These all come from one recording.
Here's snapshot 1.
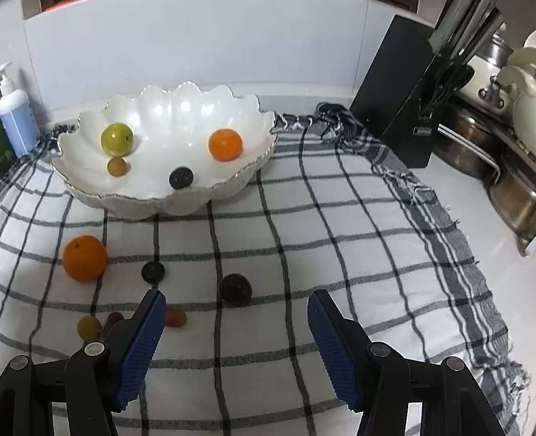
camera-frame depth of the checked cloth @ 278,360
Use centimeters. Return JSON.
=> {"result_cm": 20.3}
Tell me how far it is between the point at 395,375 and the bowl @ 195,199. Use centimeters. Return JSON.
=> {"result_cm": 21.8}
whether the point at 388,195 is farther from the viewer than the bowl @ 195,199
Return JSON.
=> {"result": true}
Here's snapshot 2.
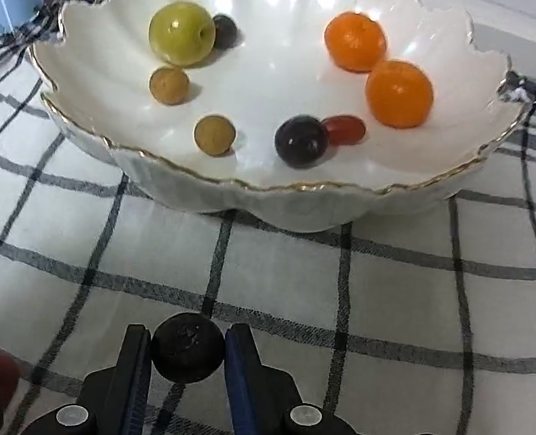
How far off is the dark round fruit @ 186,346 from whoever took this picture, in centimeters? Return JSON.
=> {"result_cm": 11.7}
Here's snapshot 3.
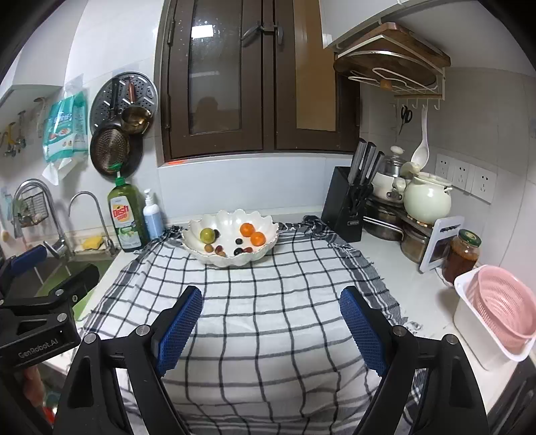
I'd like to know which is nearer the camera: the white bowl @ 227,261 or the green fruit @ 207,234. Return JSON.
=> {"result": "white bowl"}
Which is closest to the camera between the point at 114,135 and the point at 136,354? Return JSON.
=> {"result": "point at 136,354"}
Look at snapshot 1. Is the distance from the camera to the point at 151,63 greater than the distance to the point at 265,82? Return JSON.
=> {"result": false}
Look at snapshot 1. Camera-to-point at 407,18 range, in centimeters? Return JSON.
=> {"result_cm": 30.5}
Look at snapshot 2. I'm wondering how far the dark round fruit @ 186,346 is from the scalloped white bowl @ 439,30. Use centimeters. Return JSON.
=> {"result_cm": 27.5}
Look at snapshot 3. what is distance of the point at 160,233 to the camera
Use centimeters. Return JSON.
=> {"result_cm": 63.9}
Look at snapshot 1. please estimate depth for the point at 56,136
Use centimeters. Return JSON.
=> {"result_cm": 35.9}
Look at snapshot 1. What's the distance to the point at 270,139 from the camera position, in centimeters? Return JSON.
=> {"result_cm": 31.2}
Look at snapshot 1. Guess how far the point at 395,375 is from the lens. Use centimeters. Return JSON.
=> {"result_cm": 6.3}
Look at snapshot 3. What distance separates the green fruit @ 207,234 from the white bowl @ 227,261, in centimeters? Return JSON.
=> {"result_cm": 16.9}
